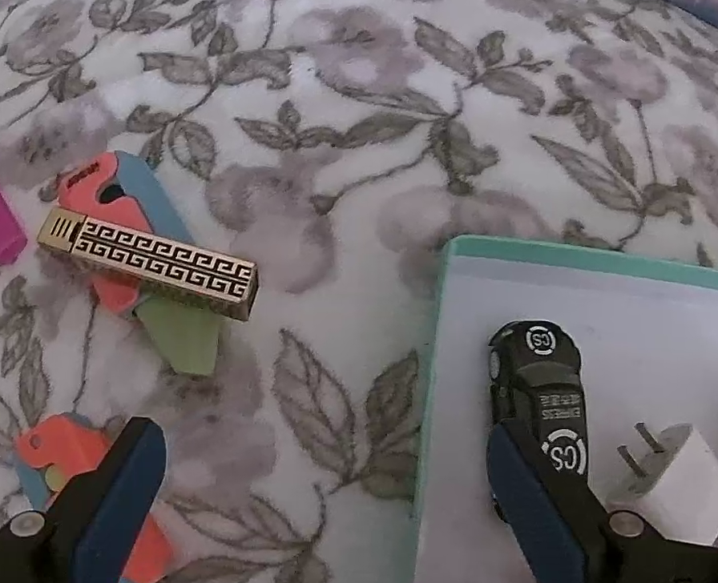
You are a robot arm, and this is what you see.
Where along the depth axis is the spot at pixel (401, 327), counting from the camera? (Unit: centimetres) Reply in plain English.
From the viewpoint of this photo, the spot at pixel (401, 327) is 18.6 centimetres away.
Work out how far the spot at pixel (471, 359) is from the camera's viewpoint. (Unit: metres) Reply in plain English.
The distance between the lens and the spot at pixel (471, 359) is 0.180 metres.
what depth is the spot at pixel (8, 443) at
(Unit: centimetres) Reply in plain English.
The camera is separated from the spot at pixel (8, 443) by 15.9 centimetres.
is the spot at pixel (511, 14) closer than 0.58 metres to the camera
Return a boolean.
True
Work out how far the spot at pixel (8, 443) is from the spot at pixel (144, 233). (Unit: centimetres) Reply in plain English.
A straight line from the spot at pixel (8, 443) to the spot at pixel (144, 233) would be 11.1 centimetres long.
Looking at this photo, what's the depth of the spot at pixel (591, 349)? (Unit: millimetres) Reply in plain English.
The z-distance from the camera to the spot at pixel (591, 349) is 184 millimetres.
